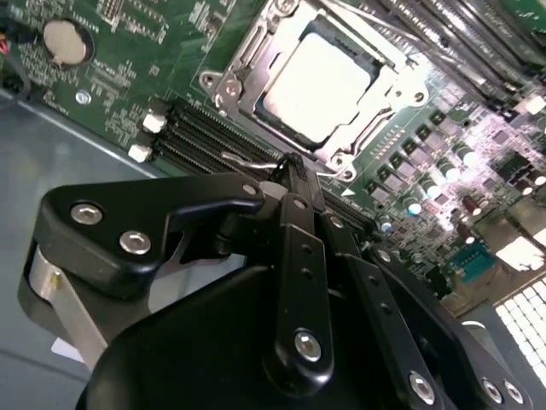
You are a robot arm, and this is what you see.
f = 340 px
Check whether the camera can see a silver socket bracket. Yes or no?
yes
